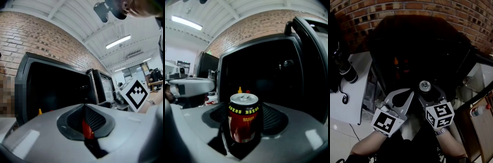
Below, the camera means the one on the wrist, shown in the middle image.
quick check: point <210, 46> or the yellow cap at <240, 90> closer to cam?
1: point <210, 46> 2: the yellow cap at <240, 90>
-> 2
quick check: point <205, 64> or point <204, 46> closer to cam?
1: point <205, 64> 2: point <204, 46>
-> 1
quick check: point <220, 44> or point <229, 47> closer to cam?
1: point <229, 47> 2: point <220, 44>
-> 1
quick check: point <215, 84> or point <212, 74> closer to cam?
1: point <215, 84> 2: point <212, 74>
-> 1
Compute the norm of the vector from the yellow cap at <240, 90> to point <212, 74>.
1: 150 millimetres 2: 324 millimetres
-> 2
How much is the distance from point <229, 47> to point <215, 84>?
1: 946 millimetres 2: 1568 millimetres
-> 1
